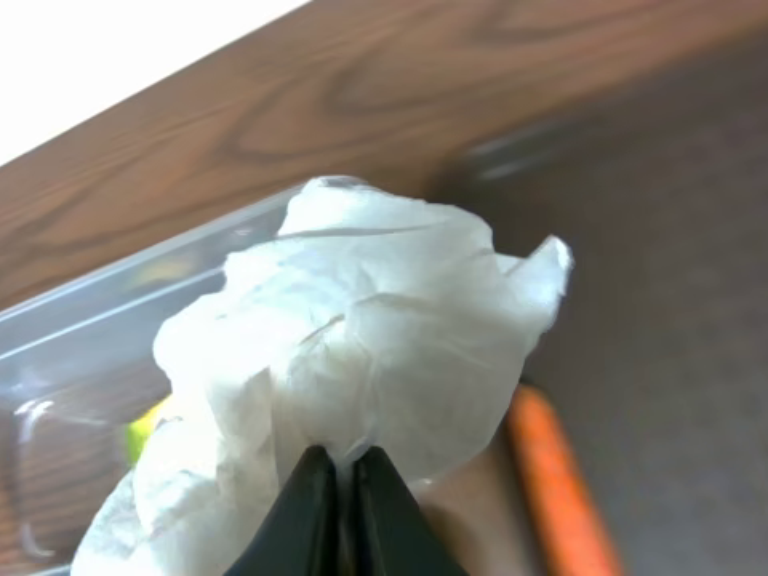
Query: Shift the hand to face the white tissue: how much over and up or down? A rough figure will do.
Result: Right: 0 cm, up: 2 cm
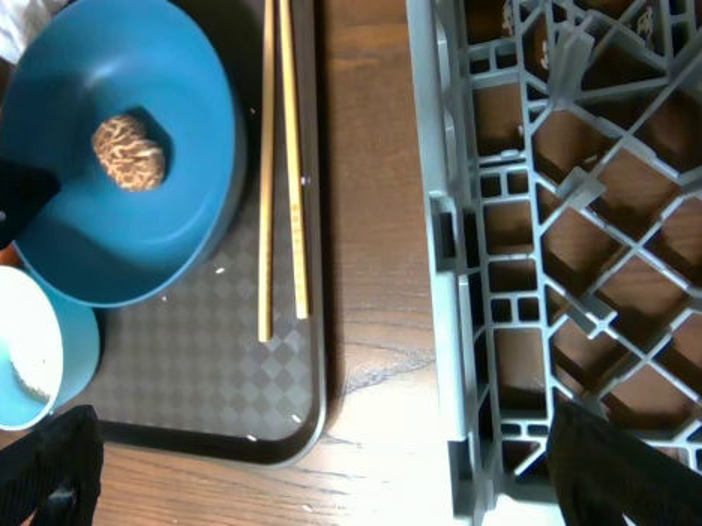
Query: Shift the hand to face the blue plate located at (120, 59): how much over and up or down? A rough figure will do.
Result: Left: 15 cm, up: 6 cm
